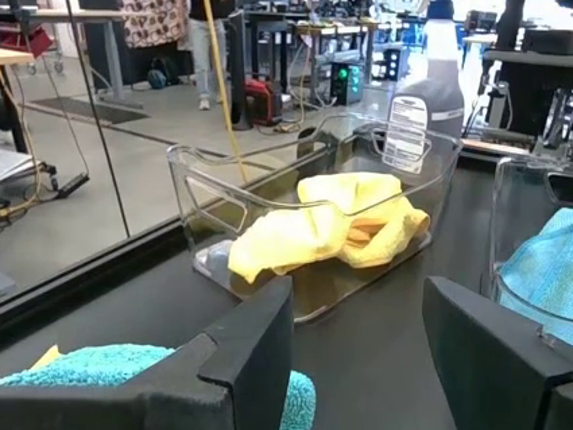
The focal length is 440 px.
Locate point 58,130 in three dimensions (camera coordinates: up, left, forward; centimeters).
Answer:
(74.7, 200.1, 402.1)

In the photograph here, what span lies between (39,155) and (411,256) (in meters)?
3.556

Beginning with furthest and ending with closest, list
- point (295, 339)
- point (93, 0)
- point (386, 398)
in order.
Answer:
1. point (93, 0)
2. point (295, 339)
3. point (386, 398)

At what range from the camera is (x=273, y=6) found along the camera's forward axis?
4451 millimetres

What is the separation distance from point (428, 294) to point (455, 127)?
1.743 ft

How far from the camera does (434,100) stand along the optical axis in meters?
0.558

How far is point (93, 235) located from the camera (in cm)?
233.2

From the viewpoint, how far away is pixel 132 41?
511.3 cm

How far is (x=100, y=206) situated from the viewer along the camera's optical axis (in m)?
2.647

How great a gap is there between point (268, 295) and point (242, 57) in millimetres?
4403

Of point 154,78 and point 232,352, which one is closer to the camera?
point 232,352

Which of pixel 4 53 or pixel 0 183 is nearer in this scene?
pixel 4 53

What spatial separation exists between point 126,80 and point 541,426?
5.838 metres

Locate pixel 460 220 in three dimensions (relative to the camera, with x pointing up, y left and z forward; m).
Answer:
(-0.006, -0.207, 0.504)

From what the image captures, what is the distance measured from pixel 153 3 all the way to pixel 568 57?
5.130 meters

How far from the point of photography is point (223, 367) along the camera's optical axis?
0.063m

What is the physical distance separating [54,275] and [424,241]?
34.9 centimetres

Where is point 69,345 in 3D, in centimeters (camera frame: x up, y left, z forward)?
(-9.4, 15.5, 32.2)

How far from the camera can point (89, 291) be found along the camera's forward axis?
382mm

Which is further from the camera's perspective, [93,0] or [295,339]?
[93,0]

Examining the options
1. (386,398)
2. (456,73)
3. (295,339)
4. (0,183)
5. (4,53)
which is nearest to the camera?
(386,398)

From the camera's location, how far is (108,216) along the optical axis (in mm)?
2533

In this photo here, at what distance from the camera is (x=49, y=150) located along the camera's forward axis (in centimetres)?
350.9
